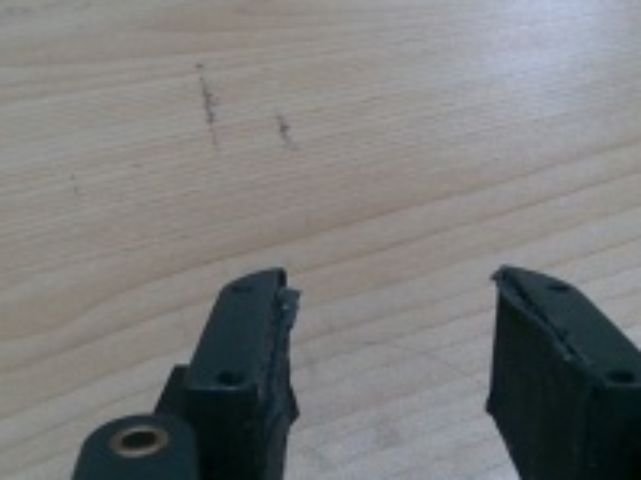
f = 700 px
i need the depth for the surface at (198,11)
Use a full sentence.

The surface at (198,11) lies at roughly 253 millimeters from the camera.

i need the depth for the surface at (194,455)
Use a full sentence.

The surface at (194,455) lies at roughly 70 millimeters from the camera.

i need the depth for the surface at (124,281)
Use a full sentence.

The surface at (124,281) lies at roughly 184 millimeters from the camera.

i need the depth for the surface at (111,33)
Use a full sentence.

The surface at (111,33) lies at roughly 248 millimeters from the camera.

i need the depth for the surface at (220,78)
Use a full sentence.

The surface at (220,78) lies at roughly 231 millimeters from the camera.

